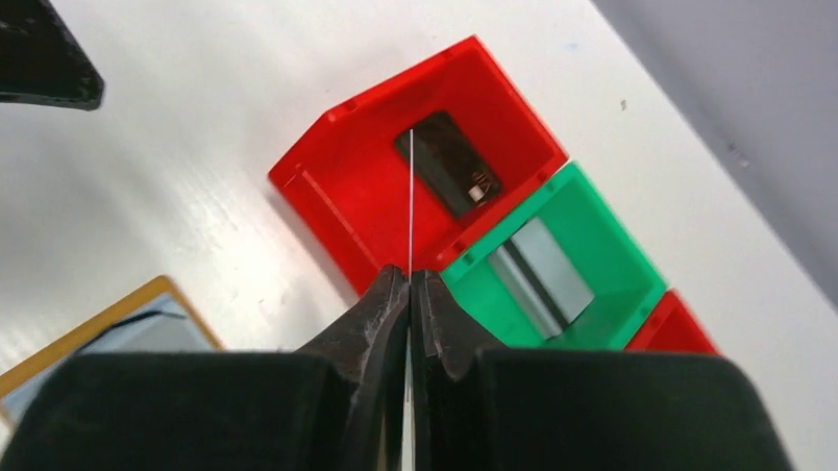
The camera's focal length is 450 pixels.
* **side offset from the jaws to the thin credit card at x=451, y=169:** 0.031 metres to the right
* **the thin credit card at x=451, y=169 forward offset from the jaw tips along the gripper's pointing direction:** 0.188 metres
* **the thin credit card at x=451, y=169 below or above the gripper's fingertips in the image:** above
